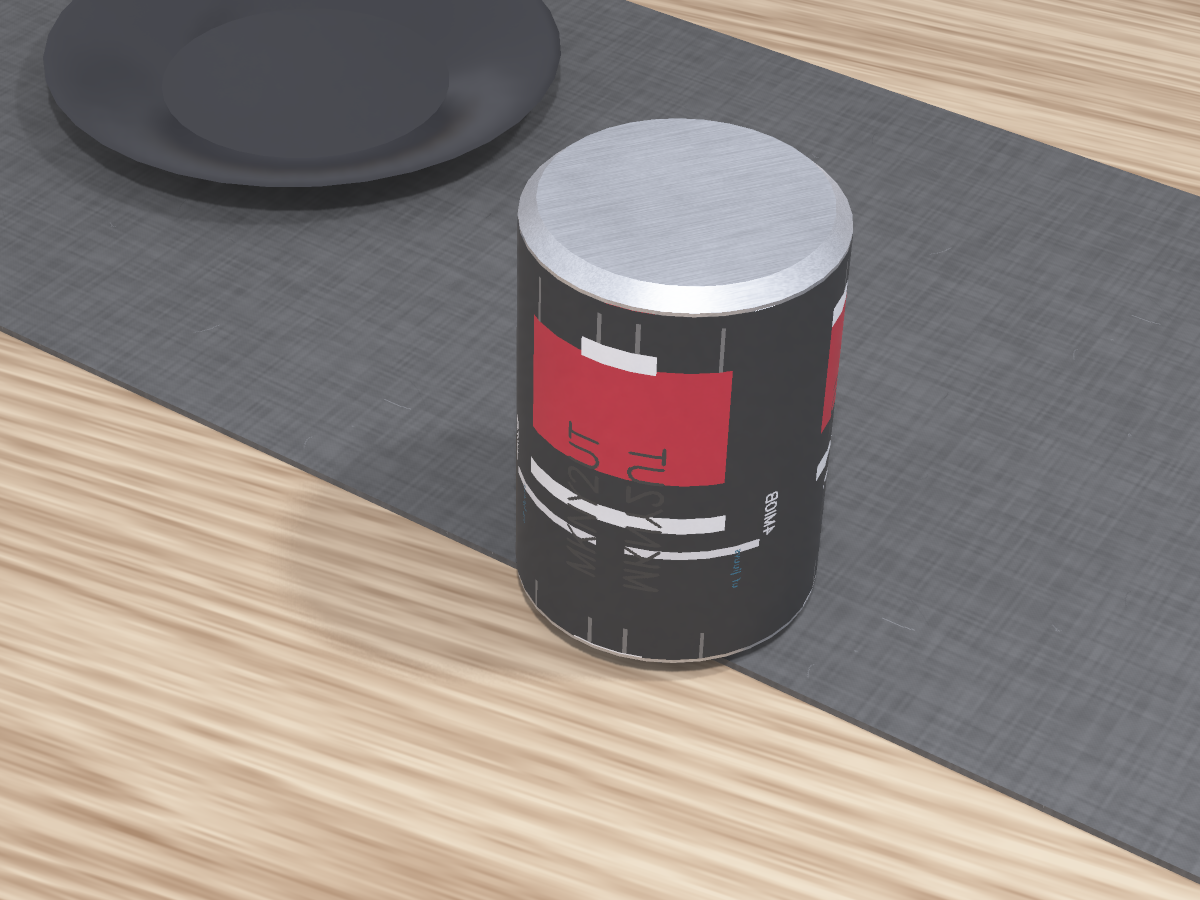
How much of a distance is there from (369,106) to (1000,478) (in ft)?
0.80

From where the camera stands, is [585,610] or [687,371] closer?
[687,371]

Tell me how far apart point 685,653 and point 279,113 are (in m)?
0.27

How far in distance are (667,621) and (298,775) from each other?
92mm

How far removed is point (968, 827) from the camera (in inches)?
21.93

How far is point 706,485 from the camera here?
0.55 meters

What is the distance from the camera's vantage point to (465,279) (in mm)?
710

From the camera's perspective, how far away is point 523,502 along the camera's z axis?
588 mm

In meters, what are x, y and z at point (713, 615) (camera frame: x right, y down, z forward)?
(0.026, 0.038, 0.578)

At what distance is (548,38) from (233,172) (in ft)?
0.39

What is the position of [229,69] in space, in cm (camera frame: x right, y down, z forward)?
(-11.7, -12.0, 78.7)

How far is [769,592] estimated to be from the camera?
1.912ft

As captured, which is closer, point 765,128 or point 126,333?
point 126,333

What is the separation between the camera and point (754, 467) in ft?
1.81

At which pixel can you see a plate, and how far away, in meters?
(299,82), 0.782 meters

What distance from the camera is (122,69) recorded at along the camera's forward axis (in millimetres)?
774

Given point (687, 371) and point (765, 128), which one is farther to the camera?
point (765, 128)

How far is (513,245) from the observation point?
0.72 metres
